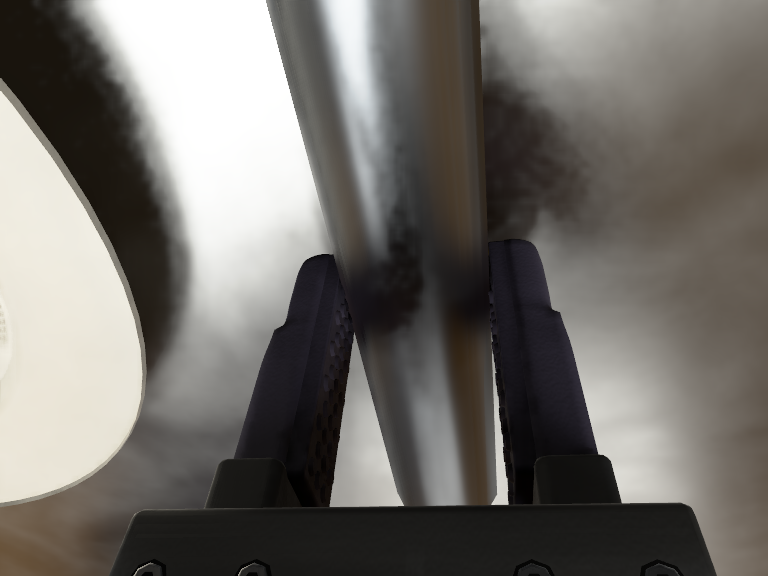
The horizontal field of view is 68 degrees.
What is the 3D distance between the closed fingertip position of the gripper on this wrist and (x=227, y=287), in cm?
5.4

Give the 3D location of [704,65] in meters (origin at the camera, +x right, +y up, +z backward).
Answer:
(0.059, 0.041, -0.105)

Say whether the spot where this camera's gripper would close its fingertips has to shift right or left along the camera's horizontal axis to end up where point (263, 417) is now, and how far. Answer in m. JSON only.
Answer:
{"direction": "left", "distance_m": 0.028}

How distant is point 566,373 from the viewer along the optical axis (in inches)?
3.62

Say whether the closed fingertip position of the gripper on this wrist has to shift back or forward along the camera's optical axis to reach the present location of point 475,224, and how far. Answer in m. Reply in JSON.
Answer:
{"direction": "back", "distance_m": 0.028}

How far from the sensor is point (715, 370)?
16.0 centimetres

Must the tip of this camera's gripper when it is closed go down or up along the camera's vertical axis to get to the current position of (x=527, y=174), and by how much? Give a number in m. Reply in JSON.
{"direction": "up", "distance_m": 0.021}

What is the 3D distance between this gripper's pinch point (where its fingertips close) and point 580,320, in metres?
0.050

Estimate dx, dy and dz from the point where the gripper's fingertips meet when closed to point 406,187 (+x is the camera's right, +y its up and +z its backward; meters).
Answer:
(-0.004, 0.013, 0.041)

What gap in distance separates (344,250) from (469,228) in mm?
23

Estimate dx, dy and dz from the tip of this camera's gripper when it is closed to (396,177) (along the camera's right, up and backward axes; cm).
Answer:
(-0.6, 1.4, 4.2)

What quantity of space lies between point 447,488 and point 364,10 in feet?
0.397

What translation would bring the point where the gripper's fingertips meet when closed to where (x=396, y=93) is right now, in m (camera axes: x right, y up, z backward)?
(-0.006, 0.024, 0.051)

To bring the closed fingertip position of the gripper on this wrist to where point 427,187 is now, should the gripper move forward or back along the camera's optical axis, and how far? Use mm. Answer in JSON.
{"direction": "back", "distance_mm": 40}

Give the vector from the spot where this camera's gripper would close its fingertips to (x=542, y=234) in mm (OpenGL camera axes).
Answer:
(29, 9, -2)

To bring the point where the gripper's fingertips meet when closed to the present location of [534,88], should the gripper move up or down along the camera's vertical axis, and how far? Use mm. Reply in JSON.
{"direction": "up", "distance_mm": 36}

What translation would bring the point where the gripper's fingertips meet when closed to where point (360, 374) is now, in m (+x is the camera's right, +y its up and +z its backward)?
(-0.015, -0.029, -0.041)

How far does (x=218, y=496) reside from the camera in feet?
0.268

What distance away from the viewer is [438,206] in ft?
0.307

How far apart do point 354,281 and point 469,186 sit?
0.029m
